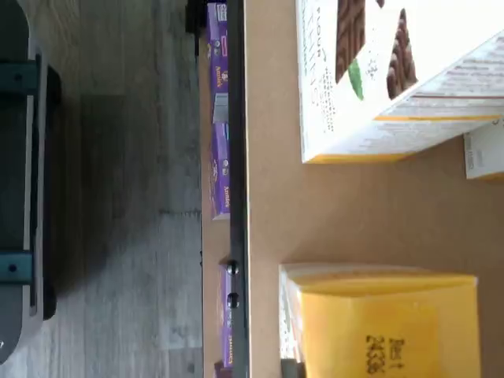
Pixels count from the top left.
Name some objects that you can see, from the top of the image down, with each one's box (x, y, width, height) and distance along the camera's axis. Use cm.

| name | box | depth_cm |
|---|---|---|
| gray cart | [0, 0, 61, 365] | 59.9 |
| purple box | [207, 3, 21, 120] | 72.4 |
| purple box | [210, 123, 20, 97] | 71.4 |
| purple box | [219, 265, 14, 103] | 69.9 |

